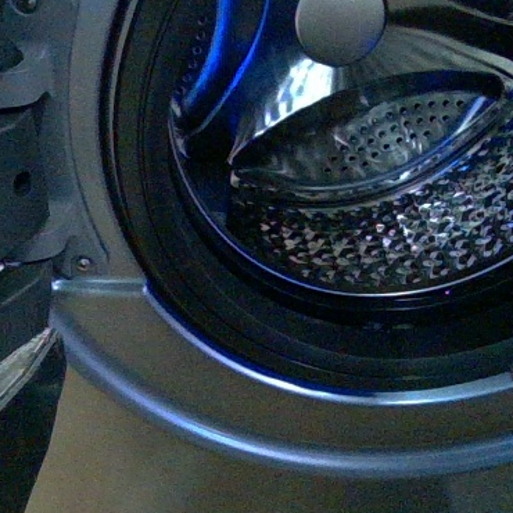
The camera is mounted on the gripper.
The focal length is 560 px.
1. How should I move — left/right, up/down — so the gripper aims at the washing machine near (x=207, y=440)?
In the wrist camera view, aligning the jaws with the washing machine near (x=207, y=440) takes a move of 1.1 inches to the left and 10.4 inches down.
